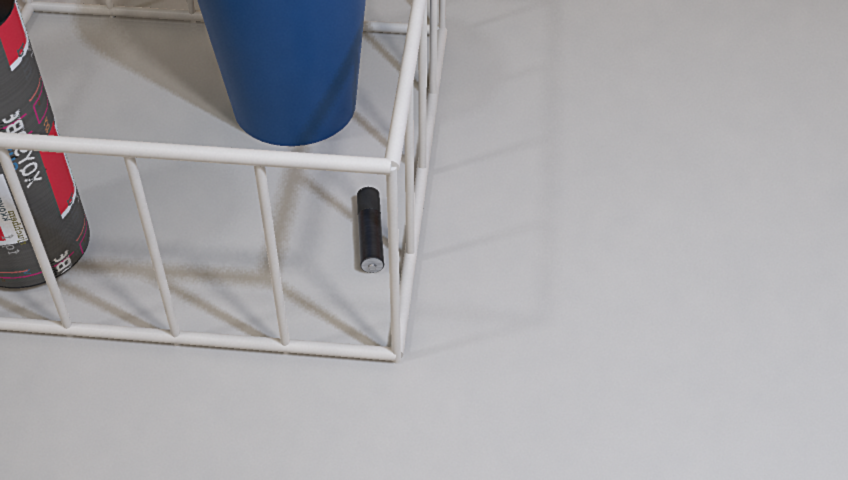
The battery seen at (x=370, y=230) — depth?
49.1 cm.

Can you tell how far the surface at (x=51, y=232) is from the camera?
46.4 cm.

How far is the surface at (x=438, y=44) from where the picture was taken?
58.8 cm.

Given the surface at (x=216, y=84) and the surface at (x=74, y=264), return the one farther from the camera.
The surface at (x=216, y=84).

